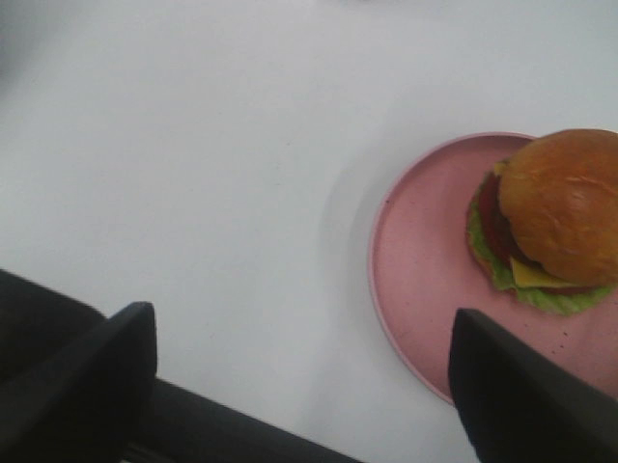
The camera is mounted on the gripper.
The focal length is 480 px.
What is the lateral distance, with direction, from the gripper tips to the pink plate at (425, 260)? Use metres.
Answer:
Best guess: 0.08 metres to the right.
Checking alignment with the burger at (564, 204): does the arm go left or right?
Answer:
I'm going with right.
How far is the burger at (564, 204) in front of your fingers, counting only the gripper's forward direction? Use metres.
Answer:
0.15 metres in the pointing direction.
